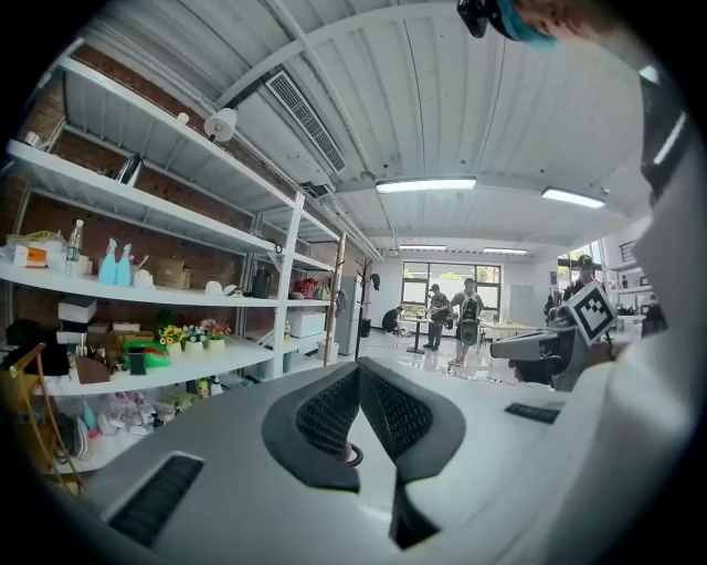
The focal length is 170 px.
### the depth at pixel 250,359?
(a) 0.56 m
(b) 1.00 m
b

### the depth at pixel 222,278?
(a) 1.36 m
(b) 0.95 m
a

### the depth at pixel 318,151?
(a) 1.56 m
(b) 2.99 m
a

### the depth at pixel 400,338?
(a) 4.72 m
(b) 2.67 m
a

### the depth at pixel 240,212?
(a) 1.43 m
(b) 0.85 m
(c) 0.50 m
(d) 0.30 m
a

